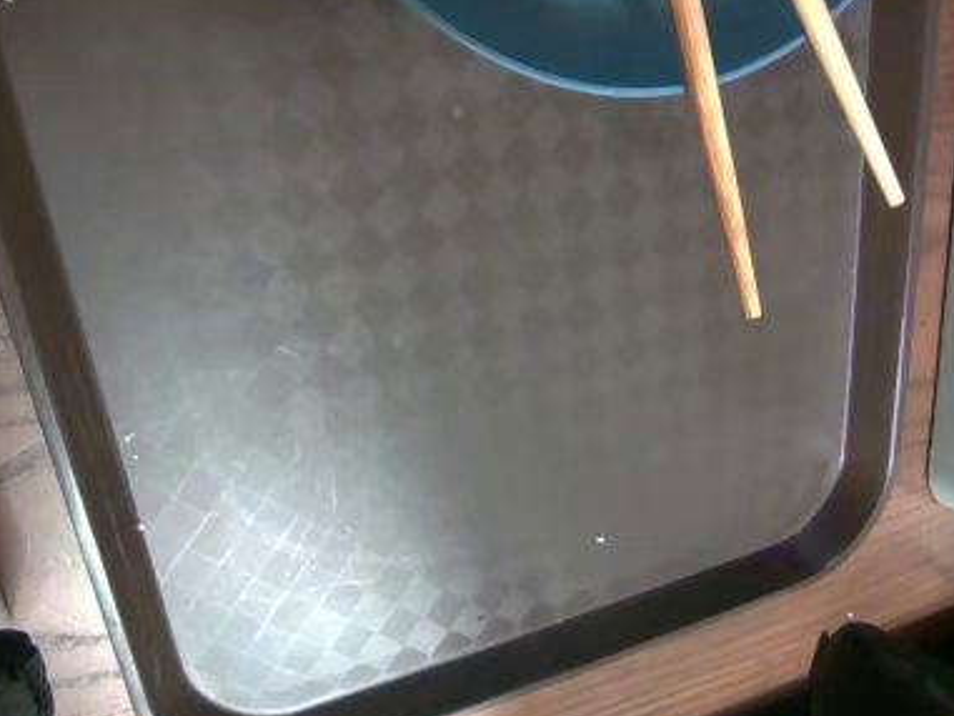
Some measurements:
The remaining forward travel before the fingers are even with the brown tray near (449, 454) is 163 mm.
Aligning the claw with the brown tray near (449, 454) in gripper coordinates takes 9 mm right and 68 mm down.
